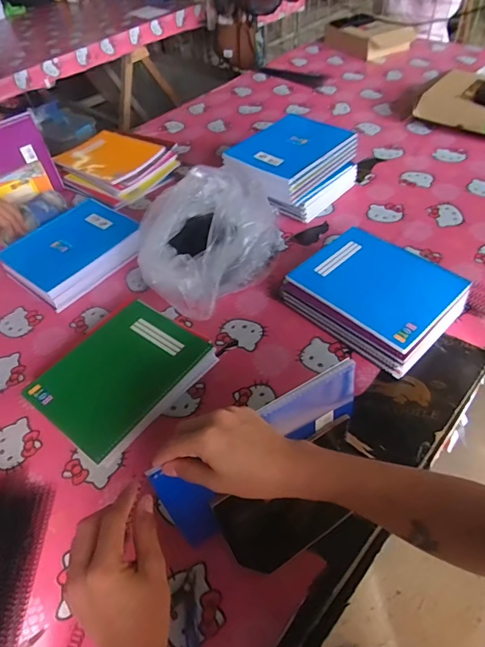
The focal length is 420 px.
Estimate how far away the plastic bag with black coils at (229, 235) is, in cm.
85.4
